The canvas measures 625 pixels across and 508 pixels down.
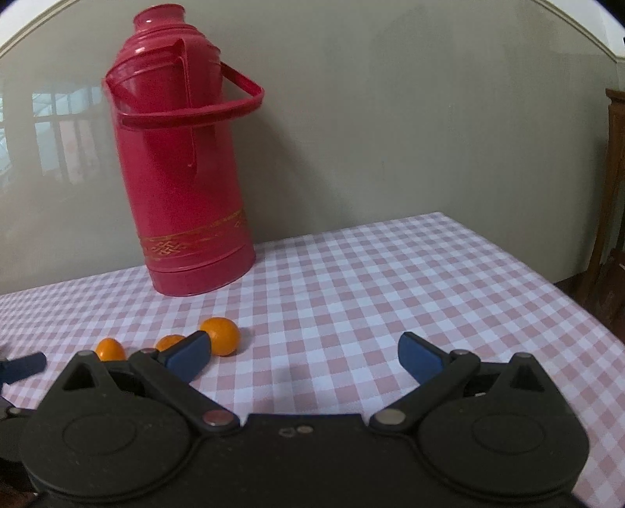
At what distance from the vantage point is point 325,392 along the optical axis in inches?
7.63

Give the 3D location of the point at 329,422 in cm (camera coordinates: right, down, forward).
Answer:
(0.5, 3.4, 5.6)

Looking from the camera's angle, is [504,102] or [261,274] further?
[504,102]

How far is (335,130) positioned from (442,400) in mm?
427

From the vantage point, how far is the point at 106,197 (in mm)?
405

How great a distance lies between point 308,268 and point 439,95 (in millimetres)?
376

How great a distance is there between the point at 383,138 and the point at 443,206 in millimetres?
173

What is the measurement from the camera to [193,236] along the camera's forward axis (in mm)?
310

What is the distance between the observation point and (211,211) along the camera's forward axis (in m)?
0.312

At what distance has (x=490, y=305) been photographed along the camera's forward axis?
0.806 ft

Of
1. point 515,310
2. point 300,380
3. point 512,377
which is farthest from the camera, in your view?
point 515,310

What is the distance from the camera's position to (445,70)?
1.250ft

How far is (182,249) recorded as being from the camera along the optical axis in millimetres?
312

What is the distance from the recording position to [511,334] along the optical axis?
8.09 inches

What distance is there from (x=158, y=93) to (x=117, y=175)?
229 millimetres

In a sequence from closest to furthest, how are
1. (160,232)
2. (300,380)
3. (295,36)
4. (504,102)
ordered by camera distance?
(300,380), (160,232), (295,36), (504,102)

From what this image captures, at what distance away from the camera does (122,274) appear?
1.347 ft

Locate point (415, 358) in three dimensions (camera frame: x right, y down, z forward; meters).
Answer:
(0.046, 0.040, 0.113)

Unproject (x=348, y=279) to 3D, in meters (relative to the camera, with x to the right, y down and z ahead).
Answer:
(0.049, 0.017, 0.325)

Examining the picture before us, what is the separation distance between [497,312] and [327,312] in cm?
17.1

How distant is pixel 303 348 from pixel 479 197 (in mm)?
476

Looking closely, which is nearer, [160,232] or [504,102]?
[160,232]

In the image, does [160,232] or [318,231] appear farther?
[318,231]
